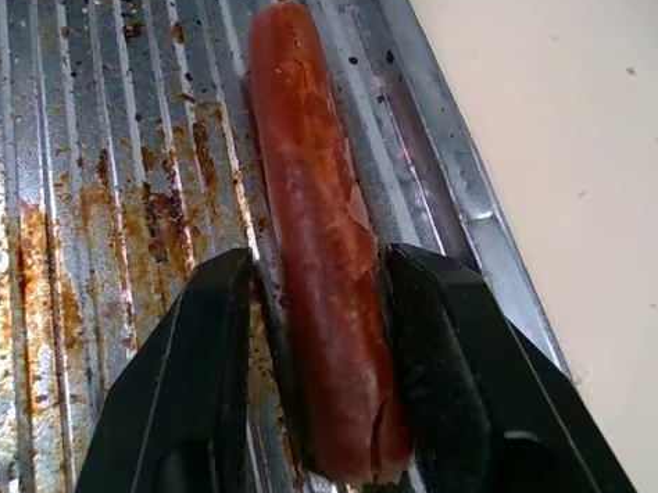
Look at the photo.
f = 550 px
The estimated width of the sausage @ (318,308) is 1.6 cm.
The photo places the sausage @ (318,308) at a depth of 8.6 cm.
